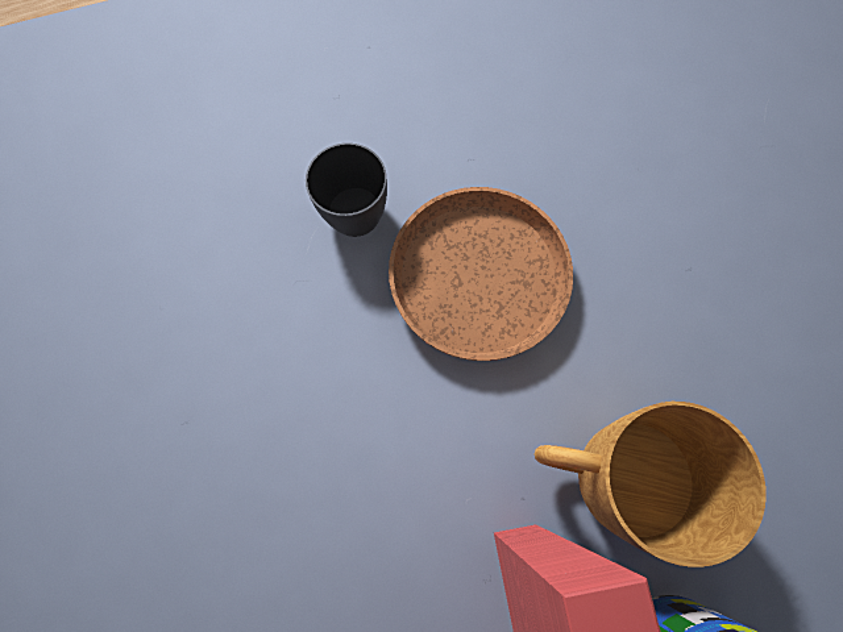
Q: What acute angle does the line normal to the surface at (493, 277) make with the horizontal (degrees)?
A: 90
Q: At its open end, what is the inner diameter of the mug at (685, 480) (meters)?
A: 0.08
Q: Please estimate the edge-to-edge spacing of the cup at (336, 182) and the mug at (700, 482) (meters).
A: 0.18
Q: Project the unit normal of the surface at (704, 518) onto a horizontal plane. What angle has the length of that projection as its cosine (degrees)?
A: 5
